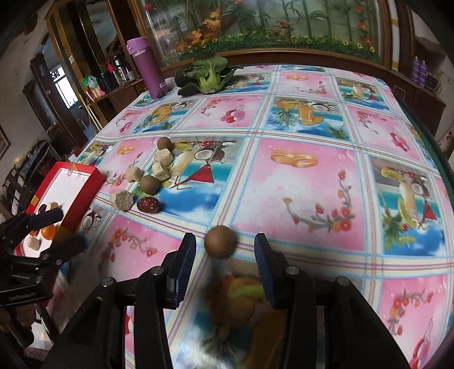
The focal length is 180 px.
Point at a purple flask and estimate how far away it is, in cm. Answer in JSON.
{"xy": [144, 65], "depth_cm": 36.7}
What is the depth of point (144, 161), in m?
0.244
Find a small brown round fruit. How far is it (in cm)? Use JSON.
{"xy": [220, 242], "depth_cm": 12.3}
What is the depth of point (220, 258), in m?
0.130
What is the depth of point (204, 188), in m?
0.184
